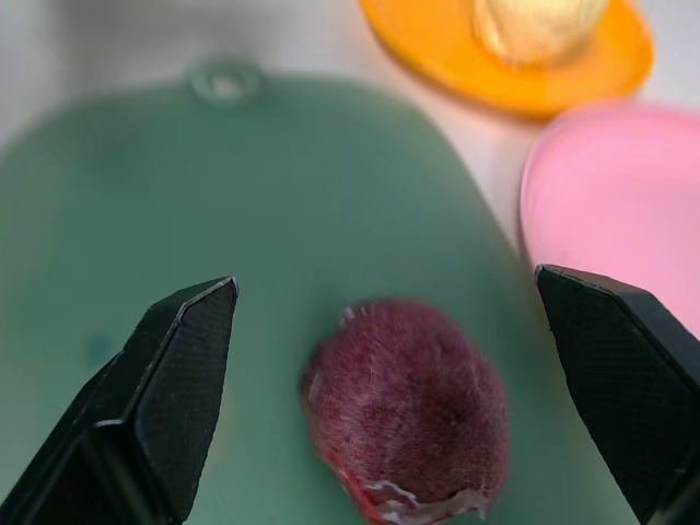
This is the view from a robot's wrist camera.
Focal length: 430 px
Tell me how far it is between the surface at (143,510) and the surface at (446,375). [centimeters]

8.0 centimetres

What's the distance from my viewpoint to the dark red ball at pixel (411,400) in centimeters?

11.3 centimetres

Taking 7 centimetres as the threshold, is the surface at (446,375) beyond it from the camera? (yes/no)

Yes

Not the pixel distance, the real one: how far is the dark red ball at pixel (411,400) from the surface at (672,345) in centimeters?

6.4 centimetres

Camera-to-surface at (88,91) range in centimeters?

20.7 centimetres

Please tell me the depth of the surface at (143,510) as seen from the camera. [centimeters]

6.0 centimetres

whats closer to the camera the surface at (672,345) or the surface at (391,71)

The surface at (672,345)

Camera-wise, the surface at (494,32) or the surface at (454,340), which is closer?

The surface at (454,340)

